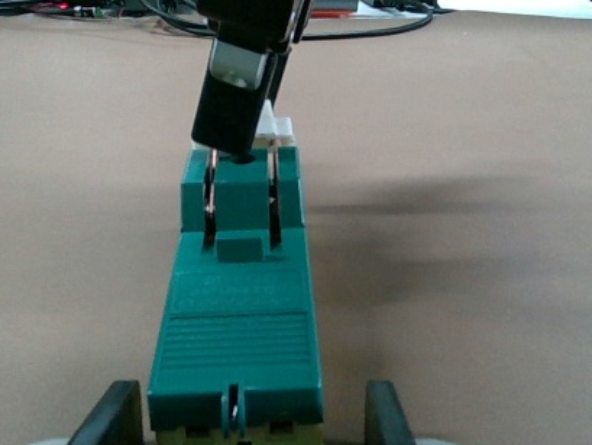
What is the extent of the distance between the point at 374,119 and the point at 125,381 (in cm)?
25.3

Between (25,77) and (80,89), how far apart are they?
60 millimetres

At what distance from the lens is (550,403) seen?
0.167 m

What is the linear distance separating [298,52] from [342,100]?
0.397ft

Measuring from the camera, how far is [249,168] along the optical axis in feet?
0.639

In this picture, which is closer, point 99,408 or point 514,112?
point 99,408

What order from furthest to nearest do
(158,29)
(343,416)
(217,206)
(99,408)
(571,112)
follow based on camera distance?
(158,29) → (571,112) → (217,206) → (343,416) → (99,408)

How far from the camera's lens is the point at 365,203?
0.270 meters

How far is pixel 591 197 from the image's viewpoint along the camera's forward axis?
27.1 cm

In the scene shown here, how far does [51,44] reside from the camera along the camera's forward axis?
521 mm

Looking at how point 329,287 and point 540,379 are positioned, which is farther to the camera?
point 329,287

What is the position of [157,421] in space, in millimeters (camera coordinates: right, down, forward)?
(-35, 49, 139)

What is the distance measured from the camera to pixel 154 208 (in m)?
0.267

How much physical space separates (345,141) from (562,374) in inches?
7.47

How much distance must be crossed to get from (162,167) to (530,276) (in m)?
0.190

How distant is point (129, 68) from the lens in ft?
1.485

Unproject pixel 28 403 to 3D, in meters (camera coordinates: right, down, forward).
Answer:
(-0.081, 0.055, 0.169)

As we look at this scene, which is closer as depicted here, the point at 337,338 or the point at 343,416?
the point at 343,416

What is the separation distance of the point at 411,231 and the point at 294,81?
0.214 metres

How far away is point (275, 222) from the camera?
0.195 metres

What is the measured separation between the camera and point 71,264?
229mm

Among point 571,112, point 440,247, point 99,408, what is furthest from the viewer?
point 571,112

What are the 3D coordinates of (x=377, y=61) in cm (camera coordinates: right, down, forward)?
(6.8, -13.4, 46.7)
